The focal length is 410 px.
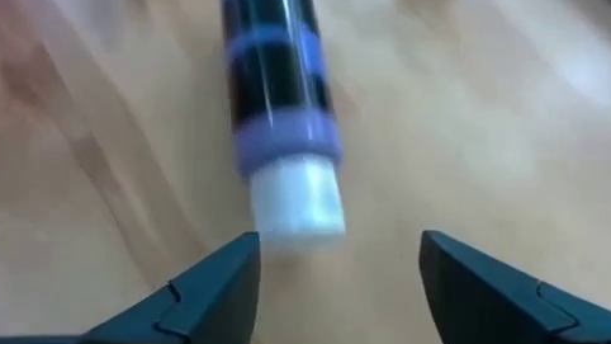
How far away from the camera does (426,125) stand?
15.8 centimetres

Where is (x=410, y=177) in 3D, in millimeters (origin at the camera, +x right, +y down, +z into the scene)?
(38, 2, 149)

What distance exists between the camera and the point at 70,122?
0.146 meters

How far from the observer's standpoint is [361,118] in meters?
0.157

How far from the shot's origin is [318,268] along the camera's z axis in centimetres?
13.5

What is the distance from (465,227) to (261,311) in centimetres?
7.6

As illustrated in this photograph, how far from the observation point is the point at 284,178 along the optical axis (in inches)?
4.41

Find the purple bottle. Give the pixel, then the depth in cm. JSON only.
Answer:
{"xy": [274, 97], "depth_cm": 11.9}

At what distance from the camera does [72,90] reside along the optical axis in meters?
0.151

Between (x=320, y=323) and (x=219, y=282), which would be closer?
(x=219, y=282)

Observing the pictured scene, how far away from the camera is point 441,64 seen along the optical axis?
0.557 ft

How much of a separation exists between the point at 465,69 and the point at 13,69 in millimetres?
174

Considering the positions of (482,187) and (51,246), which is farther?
(482,187)

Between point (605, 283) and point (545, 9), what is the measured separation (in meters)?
0.122

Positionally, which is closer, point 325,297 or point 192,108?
point 325,297

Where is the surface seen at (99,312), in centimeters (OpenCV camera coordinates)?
(-6.2, 4.3, 12.4)

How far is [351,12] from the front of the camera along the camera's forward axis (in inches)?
6.92

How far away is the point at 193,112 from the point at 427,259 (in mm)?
98
